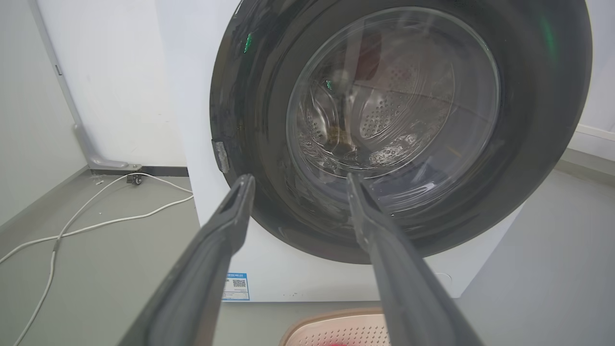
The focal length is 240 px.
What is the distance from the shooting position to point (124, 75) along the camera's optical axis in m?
0.844

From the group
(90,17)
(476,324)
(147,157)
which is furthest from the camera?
(147,157)

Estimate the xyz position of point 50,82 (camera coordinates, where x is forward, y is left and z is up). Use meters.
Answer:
(0.793, 0.926, 0.297)

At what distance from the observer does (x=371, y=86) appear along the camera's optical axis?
0.357 m

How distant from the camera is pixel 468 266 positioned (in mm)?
536

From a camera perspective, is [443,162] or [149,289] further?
[149,289]

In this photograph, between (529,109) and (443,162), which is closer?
(529,109)

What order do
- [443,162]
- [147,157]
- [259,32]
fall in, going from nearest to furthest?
[259,32] < [443,162] < [147,157]

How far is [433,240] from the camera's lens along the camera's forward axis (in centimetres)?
41.4

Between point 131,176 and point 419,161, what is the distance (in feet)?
3.893

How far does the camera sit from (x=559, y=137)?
313 millimetres

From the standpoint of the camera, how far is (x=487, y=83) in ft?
1.042

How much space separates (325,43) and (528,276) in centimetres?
91.4

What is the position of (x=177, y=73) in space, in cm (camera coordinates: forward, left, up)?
(30.1, 16.8, 11.9)

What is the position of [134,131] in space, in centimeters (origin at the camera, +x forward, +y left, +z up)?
(97.2, 72.7, 14.3)

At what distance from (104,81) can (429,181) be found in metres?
1.126

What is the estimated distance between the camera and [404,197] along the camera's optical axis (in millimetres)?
421

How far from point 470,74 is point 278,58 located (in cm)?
26.6

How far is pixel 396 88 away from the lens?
1.181ft

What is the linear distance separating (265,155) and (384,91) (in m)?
0.207

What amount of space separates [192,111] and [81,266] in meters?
0.749

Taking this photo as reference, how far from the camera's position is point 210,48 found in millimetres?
285

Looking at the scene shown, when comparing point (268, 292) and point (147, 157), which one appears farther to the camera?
point (147, 157)
